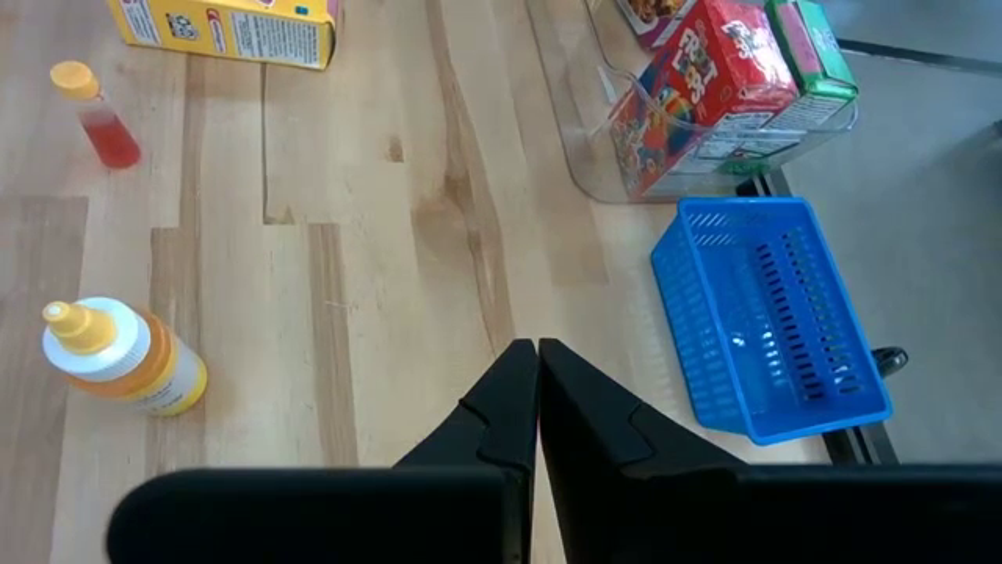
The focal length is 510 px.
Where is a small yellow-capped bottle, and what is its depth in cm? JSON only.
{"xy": [127, 361], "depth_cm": 17.8}
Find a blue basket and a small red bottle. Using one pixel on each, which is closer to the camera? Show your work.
Blue basket: pixel (785, 384), depth ≈ 36.2 cm
Small red bottle: pixel (113, 141), depth ≈ 27.1 cm
Comparison: 27.1 < 36.2
Answer: small red bottle
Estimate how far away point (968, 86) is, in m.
1.98
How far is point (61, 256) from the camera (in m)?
0.26
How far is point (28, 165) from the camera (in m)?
0.27
